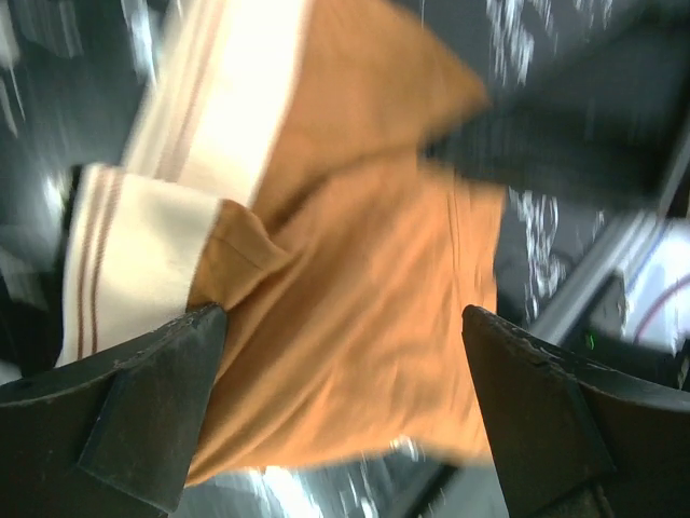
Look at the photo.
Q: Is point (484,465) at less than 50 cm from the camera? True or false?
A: true
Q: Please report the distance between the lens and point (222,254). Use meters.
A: 0.142
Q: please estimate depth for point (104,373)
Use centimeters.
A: 8.3
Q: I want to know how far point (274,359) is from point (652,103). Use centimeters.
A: 14.7
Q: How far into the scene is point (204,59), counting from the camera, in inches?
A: 5.3
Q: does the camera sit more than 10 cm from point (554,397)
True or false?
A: false
